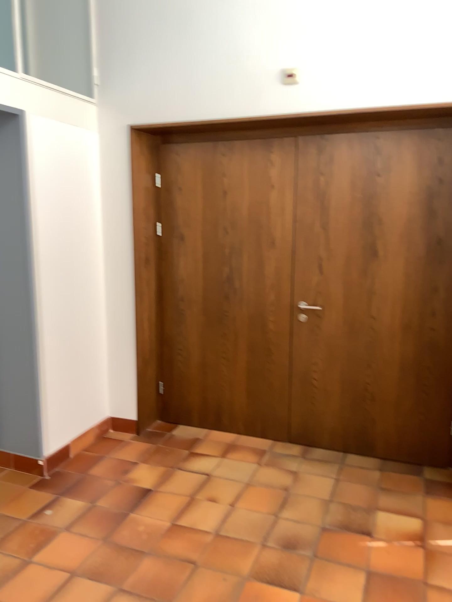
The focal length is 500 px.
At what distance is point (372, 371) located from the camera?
329cm

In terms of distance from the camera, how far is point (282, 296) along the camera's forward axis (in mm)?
3422

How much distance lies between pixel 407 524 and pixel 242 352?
1.51m

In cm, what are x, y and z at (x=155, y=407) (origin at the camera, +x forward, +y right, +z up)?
(389, -54, -88)

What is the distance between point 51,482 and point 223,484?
1.03 metres

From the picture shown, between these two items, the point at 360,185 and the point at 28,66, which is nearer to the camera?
the point at 360,185

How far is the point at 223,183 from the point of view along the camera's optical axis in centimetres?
345

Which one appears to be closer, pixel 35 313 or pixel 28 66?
pixel 35 313

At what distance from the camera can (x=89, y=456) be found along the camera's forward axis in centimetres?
332

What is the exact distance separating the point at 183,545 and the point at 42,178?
2.20 meters

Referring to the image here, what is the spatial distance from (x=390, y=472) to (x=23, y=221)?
2715 mm

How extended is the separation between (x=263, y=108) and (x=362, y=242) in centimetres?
104

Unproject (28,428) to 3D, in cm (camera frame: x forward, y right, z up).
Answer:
(309, -122, -83)

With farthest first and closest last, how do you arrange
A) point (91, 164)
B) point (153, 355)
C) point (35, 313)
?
1. point (153, 355)
2. point (91, 164)
3. point (35, 313)

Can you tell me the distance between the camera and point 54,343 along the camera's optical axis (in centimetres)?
319

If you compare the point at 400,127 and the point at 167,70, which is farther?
the point at 167,70

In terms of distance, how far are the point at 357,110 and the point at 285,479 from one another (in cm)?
222

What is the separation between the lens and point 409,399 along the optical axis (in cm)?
323

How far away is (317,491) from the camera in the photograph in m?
2.92

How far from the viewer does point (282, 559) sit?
235 centimetres

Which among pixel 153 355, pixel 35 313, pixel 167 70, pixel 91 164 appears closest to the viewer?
pixel 35 313

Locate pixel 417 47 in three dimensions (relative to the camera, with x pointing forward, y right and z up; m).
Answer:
(2.68, 1.03, 1.33)

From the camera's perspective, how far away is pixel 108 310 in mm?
3646
